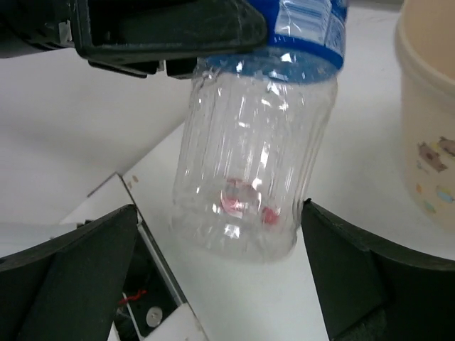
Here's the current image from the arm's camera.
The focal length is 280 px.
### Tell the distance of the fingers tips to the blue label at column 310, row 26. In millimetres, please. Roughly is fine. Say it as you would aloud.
Ninety-six millimetres

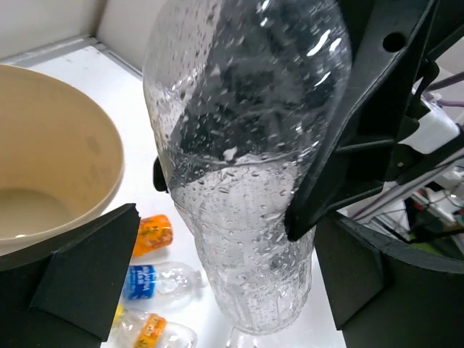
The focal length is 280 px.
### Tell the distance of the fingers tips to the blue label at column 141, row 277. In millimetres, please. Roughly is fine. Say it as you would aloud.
Three hundred seventy-two millimetres

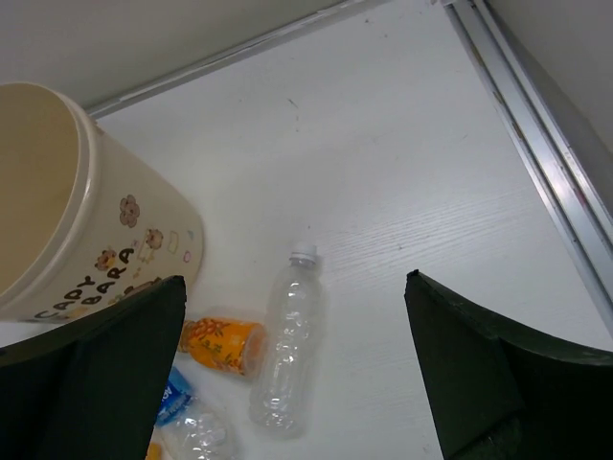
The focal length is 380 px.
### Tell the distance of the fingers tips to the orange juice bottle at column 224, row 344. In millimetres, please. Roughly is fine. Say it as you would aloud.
Three hundred twenty-two millimetres

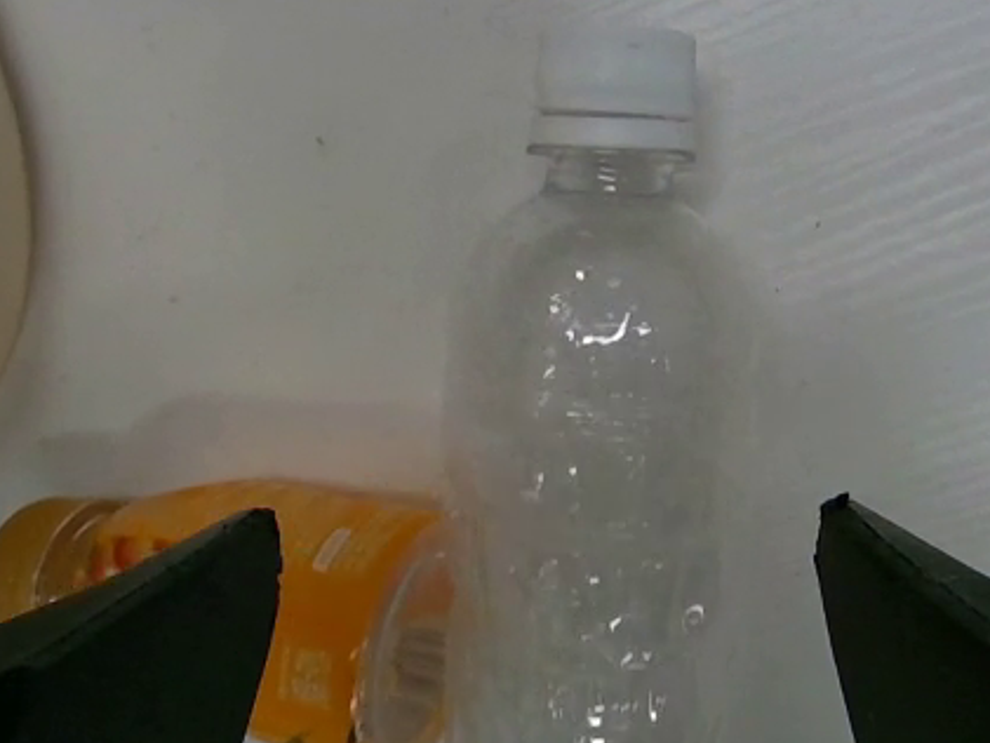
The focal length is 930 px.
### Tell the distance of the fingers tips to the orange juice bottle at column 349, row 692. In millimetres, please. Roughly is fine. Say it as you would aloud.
Seventy-four millimetres

